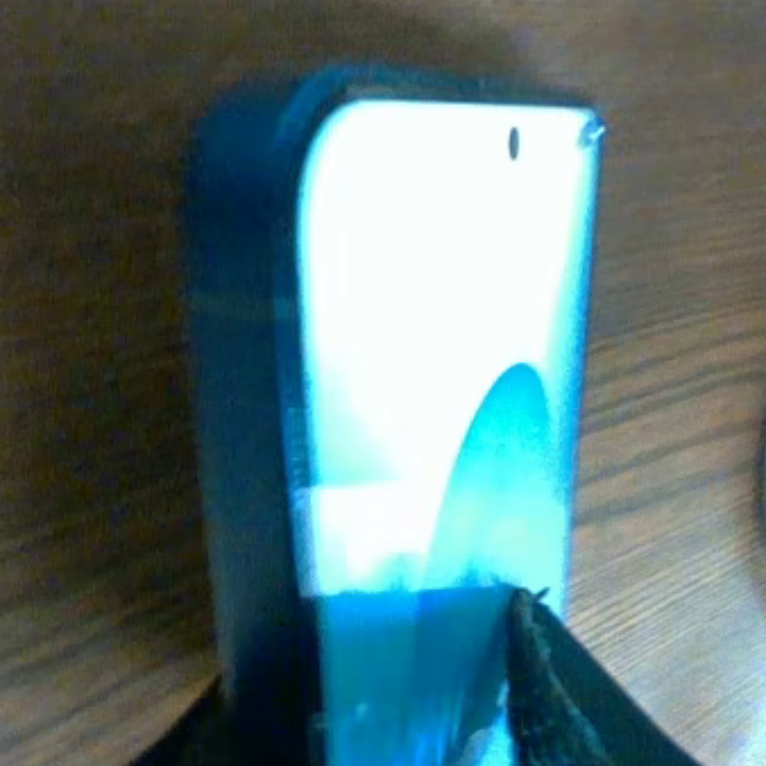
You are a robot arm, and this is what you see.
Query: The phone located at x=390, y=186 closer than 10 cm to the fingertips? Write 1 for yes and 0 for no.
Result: 1
